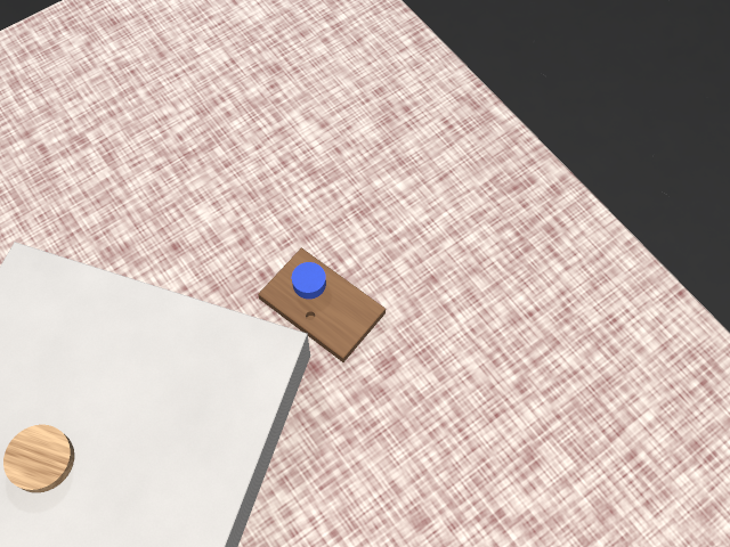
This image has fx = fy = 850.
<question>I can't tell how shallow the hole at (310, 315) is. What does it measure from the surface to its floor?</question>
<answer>0.6 cm</answer>
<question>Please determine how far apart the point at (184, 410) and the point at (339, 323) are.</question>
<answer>10.7 cm</answer>
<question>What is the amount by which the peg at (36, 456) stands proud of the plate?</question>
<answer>0.8 cm</answer>
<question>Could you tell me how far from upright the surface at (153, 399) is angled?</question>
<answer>90 degrees</answer>
